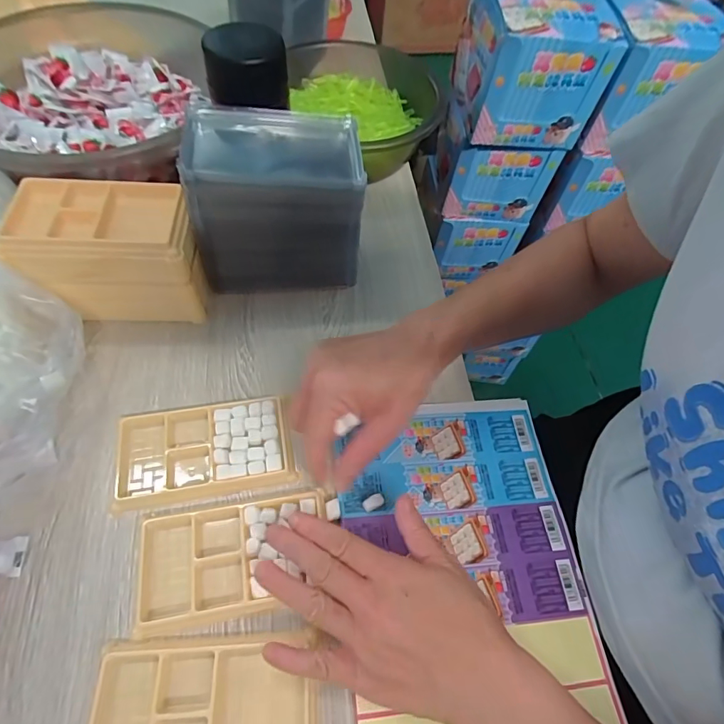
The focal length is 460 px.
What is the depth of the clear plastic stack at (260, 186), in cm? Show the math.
Edges: (269, 109), (269, 291)
True size ≈ 16.6 cm
Size in the image = 291 − 109 = 182 px
Distance = focal length × true size ÷ size in the image = 460 × 16.6 ÷ 182 = 42.0 cm
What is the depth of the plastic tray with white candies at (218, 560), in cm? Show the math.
Edges: (139, 549), (326, 518)
True size ≈ 13.6 cm
Size in the image = √((326 − 139)² + (549 − 518)²) = 190 px
Distance = focal length × true size ÷ size in the image = 460 × 13.6 ÷ 190 = 32.9 cm
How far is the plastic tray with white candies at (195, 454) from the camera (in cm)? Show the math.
Edges: (115, 466), (290, 440)
True size ≈ 14.1 cm
Size in the image = √((290 − 115)² + (466 − 440)²) = 177 px
Distance = focal length × true size ÷ size in the image = 460 × 14.1 ÷ 177 = 36.6 cm
